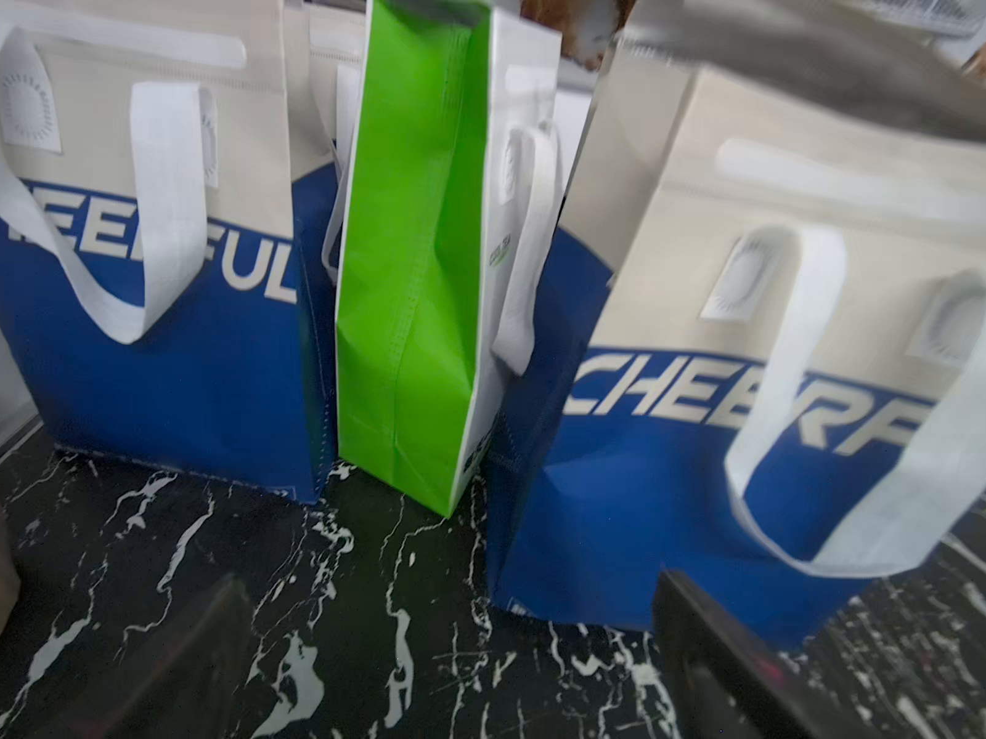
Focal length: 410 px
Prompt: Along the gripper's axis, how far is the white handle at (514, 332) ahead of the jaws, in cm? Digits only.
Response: 14.0

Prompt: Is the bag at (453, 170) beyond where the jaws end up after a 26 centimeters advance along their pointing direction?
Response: No.

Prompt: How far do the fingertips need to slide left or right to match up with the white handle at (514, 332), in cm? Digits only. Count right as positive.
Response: 3.2

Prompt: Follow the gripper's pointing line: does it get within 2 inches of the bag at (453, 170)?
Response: No.

